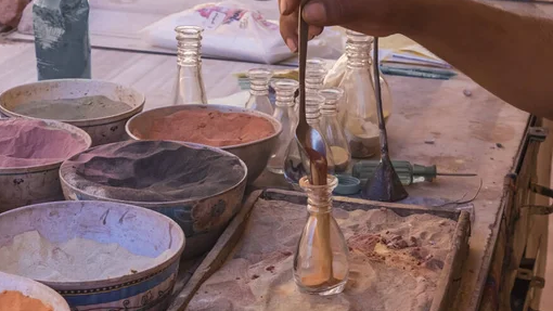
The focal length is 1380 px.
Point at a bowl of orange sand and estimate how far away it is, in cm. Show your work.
Position in the image: (213, 130)
Opposite edges: (131, 118), (277, 141)
Span in pixels = sqrt((277 - 131)^2 + (141 - 118)^2) = 148 px
Real span ≈ 16.2 cm
Depth = focal length * real span / span in pixels = 1380 * 16.2 / 148 = 151.1 cm
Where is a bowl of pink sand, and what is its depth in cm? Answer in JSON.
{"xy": [10, 158], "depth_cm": 138.3}
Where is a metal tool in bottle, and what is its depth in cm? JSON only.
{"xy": [303, 128], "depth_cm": 132.6}
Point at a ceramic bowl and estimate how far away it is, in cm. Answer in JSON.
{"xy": [104, 230], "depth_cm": 128.2}
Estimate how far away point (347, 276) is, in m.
1.259
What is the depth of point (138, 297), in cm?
116.8
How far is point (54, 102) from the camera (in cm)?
159.1
